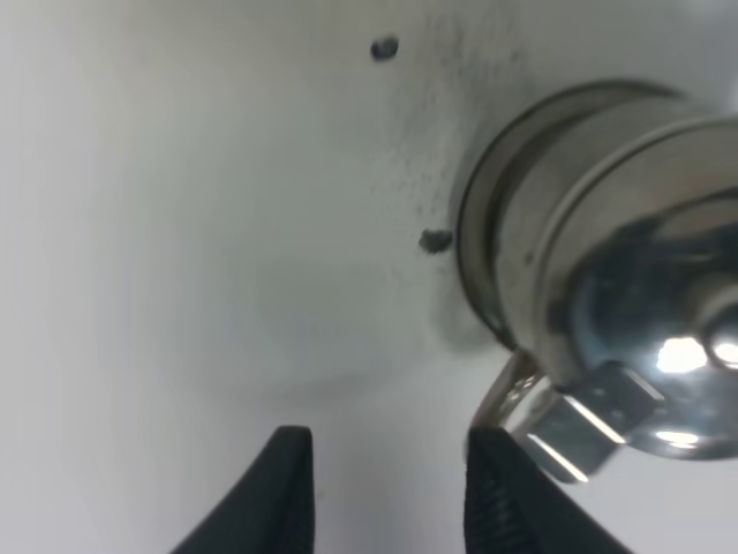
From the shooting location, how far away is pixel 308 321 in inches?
9.66

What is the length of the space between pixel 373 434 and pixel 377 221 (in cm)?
7.7

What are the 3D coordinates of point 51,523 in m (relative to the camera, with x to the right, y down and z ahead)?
(-0.118, 0.094, 0.266)

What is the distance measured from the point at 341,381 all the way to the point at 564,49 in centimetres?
13.2

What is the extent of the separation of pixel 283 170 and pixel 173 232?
4.4cm

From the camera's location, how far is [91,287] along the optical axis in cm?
24.7

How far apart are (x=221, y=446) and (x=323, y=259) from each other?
8.0 centimetres

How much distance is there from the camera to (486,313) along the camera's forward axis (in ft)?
0.776

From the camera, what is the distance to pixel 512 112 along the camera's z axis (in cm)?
22.4

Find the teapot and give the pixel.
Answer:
[629, 289]

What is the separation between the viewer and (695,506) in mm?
247

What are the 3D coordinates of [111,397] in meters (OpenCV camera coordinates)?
(-0.093, 0.045, 0.256)

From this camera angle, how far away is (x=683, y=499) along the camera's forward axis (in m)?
0.247

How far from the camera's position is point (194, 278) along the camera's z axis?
245 mm

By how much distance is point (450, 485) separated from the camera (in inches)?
9.96
